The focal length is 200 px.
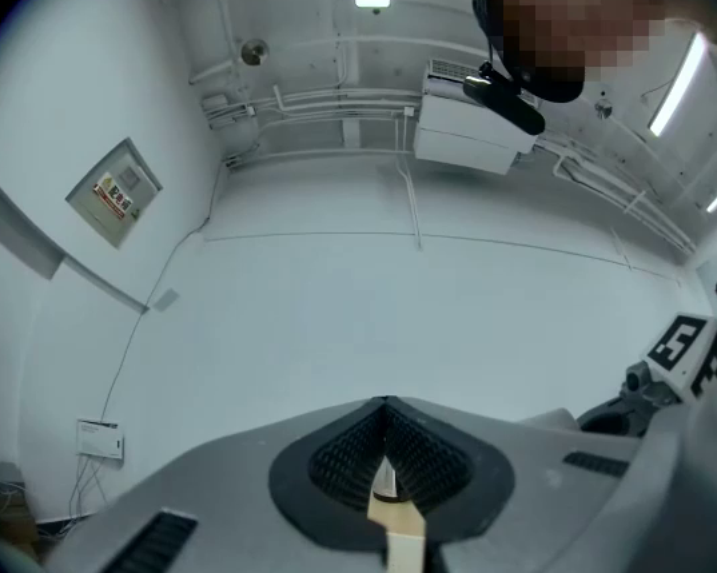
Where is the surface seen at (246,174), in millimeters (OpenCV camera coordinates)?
(-1136, -1131, 1787)

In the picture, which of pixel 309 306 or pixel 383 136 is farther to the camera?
pixel 383 136

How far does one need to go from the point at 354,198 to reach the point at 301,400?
4.587 feet

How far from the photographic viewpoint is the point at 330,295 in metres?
1.124

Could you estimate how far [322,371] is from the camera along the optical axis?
924mm

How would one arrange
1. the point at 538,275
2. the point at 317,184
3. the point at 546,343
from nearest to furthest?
1. the point at 546,343
2. the point at 538,275
3. the point at 317,184

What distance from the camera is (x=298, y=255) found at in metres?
1.272

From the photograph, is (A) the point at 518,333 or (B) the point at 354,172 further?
(B) the point at 354,172

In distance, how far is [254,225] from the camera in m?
1.443

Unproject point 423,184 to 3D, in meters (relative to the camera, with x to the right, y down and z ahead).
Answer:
(0.543, -0.876, 1.576)

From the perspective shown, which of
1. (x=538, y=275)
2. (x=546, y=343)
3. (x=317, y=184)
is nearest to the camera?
(x=546, y=343)

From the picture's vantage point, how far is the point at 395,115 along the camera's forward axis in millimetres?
1418

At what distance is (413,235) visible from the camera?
4.289ft

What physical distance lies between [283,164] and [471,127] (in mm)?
1686

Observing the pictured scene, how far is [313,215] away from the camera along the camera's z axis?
143.7 centimetres

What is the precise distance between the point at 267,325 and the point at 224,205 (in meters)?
1.297

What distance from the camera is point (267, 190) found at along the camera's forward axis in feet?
5.357

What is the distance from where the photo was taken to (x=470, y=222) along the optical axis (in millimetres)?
1358

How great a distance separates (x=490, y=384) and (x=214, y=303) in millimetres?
1653

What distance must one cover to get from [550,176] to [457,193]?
1656 mm

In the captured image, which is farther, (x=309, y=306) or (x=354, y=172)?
(x=354, y=172)

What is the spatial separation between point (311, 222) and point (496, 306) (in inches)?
52.55

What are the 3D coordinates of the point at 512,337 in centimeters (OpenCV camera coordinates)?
(86.9, 28.2, 93.5)
